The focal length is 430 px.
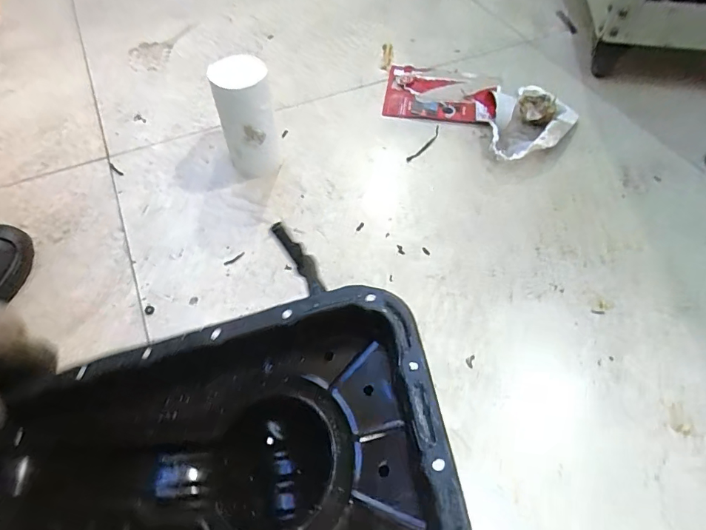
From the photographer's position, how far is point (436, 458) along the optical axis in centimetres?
25.5

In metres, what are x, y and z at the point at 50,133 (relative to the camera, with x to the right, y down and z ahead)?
(-0.475, -0.207, 0.681)

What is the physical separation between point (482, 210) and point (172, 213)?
1.403ft

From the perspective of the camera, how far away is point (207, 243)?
568 mm

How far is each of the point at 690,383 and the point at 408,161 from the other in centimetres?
44.6

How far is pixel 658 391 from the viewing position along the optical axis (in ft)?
1.510

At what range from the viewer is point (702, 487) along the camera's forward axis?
407 mm

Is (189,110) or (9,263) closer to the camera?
(9,263)

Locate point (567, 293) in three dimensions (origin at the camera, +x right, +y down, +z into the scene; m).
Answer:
(0.264, 0.035, 0.534)

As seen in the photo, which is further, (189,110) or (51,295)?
(189,110)

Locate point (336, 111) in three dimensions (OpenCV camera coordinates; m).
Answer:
(-0.028, -0.256, 0.722)

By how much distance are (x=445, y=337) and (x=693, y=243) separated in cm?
37.8

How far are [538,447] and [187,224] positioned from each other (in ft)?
1.619

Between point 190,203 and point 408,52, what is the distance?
21.25 inches

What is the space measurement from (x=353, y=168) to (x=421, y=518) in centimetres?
48.8

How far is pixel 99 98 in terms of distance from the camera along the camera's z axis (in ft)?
2.452

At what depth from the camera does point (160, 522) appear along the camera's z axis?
1.013ft

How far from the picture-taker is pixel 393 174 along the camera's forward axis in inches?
25.52

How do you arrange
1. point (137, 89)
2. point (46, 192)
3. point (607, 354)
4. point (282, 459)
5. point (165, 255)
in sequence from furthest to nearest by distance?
1. point (137, 89)
2. point (46, 192)
3. point (165, 255)
4. point (607, 354)
5. point (282, 459)

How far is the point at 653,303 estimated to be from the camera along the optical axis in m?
0.522

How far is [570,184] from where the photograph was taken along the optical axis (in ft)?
2.053

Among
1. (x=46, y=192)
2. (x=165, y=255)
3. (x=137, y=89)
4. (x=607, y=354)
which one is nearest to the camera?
(x=607, y=354)

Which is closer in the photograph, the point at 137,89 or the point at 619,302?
the point at 619,302
